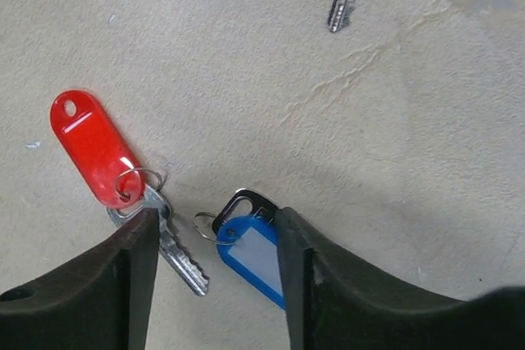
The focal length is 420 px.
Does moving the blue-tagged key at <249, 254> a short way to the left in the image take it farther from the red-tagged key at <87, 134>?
no

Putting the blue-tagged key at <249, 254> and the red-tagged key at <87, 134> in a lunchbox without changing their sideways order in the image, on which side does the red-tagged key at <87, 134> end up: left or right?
left

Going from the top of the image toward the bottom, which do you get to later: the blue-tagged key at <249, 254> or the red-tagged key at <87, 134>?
the blue-tagged key

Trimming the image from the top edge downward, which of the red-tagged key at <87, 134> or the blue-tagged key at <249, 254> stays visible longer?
the blue-tagged key

